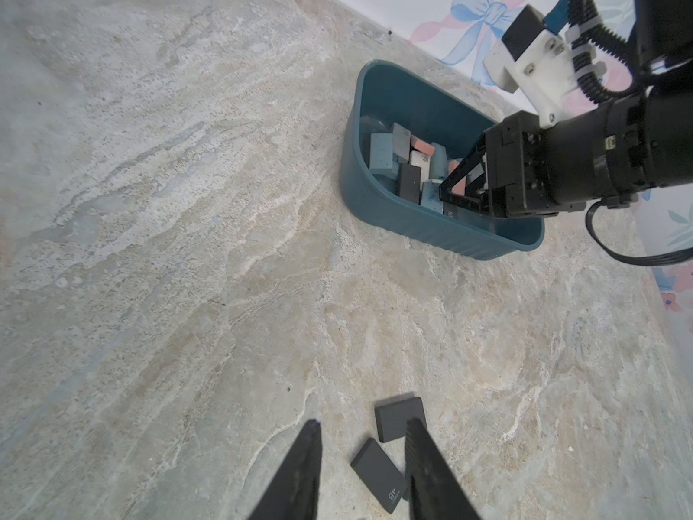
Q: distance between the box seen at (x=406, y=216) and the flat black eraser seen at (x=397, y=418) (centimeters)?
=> 16.4 centimeters
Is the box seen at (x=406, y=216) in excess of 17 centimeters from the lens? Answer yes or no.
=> yes
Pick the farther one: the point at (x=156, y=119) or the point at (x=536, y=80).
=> the point at (x=156, y=119)
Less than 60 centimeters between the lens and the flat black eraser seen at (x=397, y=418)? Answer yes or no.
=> yes
